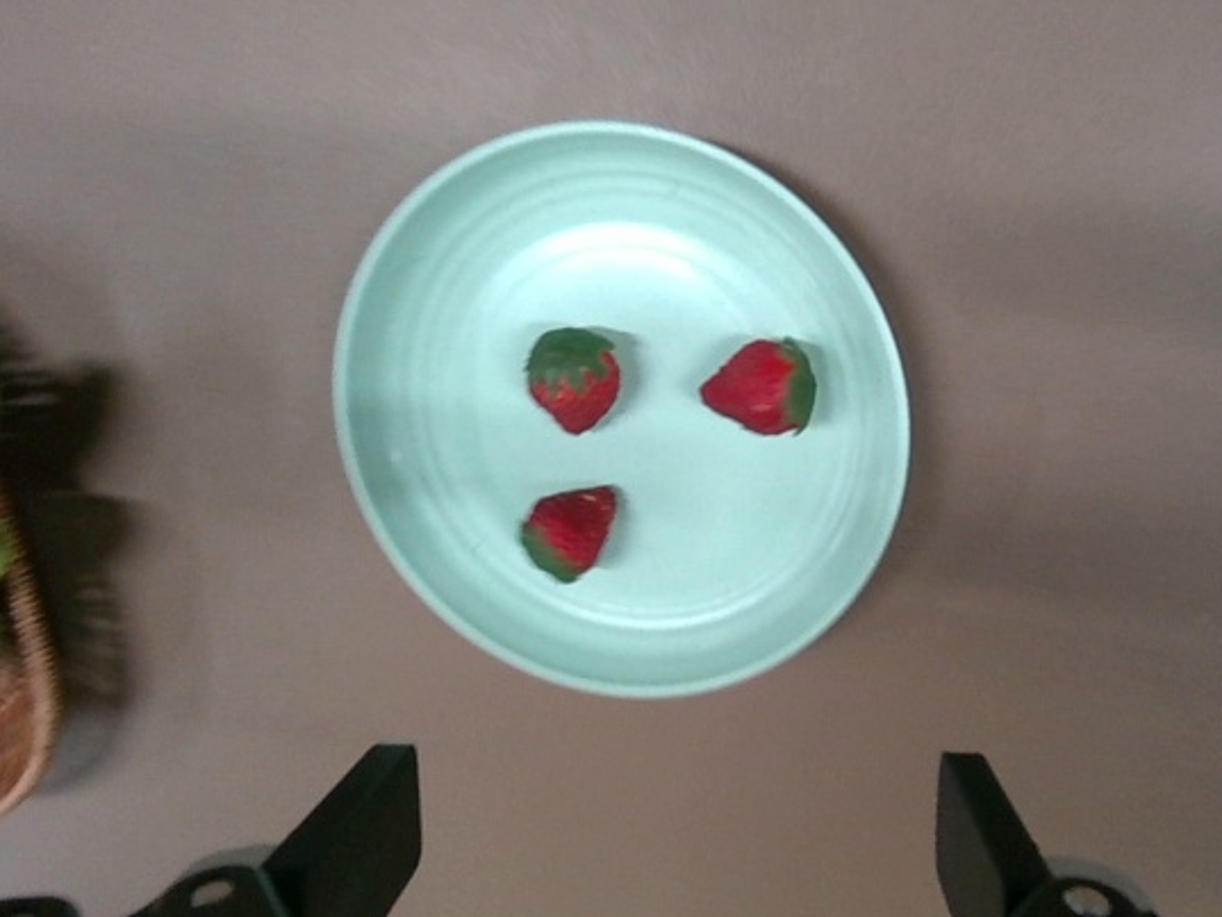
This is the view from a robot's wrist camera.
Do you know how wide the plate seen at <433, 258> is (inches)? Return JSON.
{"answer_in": 7.8}
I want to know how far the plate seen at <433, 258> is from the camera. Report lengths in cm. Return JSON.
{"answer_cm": 29.9}
